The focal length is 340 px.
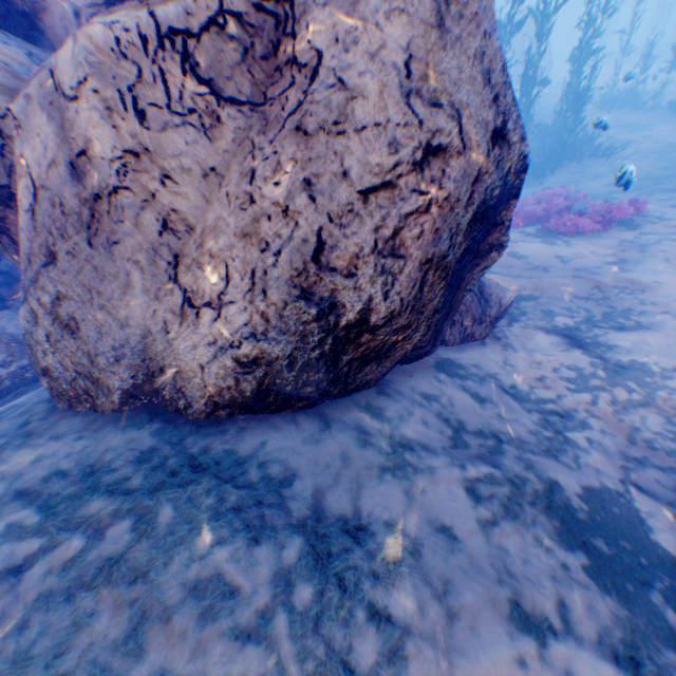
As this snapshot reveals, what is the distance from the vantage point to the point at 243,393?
2549 millimetres

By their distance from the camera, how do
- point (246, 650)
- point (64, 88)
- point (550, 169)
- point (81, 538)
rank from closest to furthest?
point (246, 650) < point (81, 538) < point (64, 88) < point (550, 169)

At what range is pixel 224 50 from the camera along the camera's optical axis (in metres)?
2.34

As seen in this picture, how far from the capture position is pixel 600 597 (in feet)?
7.68

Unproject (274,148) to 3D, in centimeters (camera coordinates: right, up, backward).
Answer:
(-45, 133, -237)

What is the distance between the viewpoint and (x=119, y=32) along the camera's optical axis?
7.22ft

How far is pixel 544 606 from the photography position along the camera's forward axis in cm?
218

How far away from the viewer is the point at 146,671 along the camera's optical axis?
163 centimetres

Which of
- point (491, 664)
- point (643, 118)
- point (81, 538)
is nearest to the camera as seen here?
point (491, 664)

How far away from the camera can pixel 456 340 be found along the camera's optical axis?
4570mm

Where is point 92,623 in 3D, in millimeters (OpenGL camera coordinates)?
(-1279, -1488, -1761)

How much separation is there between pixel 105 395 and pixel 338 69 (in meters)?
2.99

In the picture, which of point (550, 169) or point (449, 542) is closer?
point (449, 542)

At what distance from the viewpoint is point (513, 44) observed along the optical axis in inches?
1008

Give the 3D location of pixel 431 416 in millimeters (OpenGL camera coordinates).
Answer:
(899, -757, -3250)

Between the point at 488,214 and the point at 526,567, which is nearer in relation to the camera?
the point at 526,567

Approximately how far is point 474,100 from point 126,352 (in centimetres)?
315

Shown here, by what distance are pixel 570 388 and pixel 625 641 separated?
287 centimetres

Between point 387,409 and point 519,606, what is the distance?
1.61 m

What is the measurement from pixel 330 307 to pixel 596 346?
4.75 meters

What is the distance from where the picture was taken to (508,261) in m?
7.01

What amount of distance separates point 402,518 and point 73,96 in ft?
12.0

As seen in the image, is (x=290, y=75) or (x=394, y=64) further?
(x=290, y=75)
